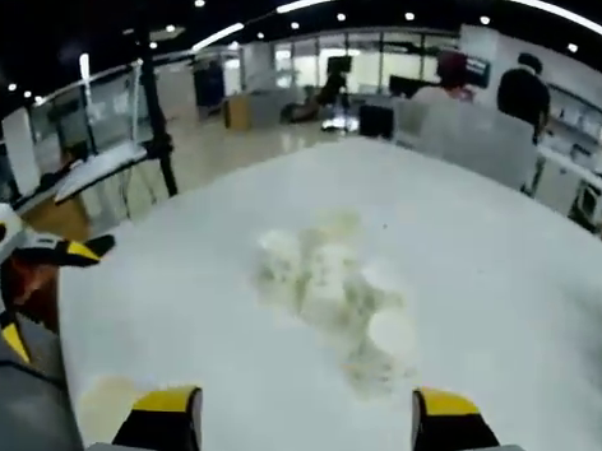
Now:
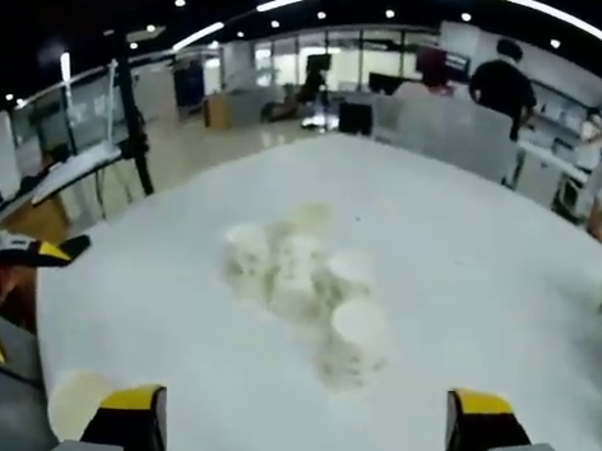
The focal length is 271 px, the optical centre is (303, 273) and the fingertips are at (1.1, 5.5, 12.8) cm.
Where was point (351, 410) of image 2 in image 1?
[380, 417]
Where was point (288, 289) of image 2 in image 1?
[320, 297]
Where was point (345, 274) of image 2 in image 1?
[377, 283]
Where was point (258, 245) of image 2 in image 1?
[291, 252]
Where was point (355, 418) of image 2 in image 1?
[382, 424]
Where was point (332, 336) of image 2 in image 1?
[364, 345]
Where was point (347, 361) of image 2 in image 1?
[379, 369]
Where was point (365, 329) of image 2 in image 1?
[397, 338]
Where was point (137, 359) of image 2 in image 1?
[164, 361]
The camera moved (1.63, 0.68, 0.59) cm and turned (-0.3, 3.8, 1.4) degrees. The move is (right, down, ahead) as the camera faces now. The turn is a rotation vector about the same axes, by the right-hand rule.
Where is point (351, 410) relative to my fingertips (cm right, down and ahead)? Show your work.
Same point in image 1: (380, 417)
Lens distortion: too large to triangulate
Depth ≈ 23.7 cm
Right of the camera ≈ 4.7 cm
Down from the camera ≈ 13.4 cm
From the fingertips = (right, down, depth) - fingertips = (4.7, 13.4, 23.7) - (1.1, 5.5, 12.8) = (3.6, 7.9, 10.9) cm
Between the fingers? no
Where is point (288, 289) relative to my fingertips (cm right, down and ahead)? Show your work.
Same point in image 1: (320, 297)
Lens distortion: small
Without the rotation = (320, 297) rotated by (0.3, -3.8, -1.4) degrees = (303, 295)
Parallax in x = 303 - 288 = 15 px
Pixels from centre = 303 - 303 = 0 px
Depth = (focal length · move right - pixels from centre · move ahead) / parallax = (271 · 1.63 - 0 · 0.59) / 15 = (441.73 - 0) / 15 = 441.73 / 15 = 29.4 cm
Right of the camera = (x - centre x) · depth / focal length = (288 - 303) · 29.4 / 271 = -1.6 cm
Down from the camera = (y - centre y) · depth / focal length = (289 - 273) · 29.4 / 271 = 1.7 cm
From the fingertips = (right, down, depth) - fingertips = (-1.6, 1.7, 29.4) - (1.1, 5.5, 12.8) = (-2.7, -3.8, 16.6) cm
Between the fingers? no
